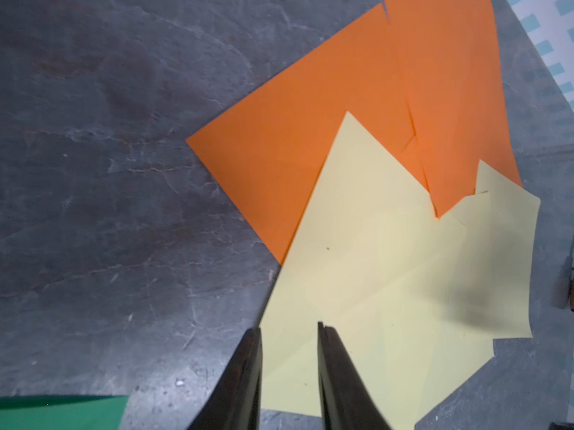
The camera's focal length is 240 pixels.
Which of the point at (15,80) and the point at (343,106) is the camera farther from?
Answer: the point at (343,106)
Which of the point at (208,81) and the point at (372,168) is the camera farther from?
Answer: the point at (372,168)
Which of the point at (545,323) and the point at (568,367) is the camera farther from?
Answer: the point at (568,367)
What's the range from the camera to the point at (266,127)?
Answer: 14.7 cm
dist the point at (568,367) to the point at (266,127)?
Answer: 69.8 cm
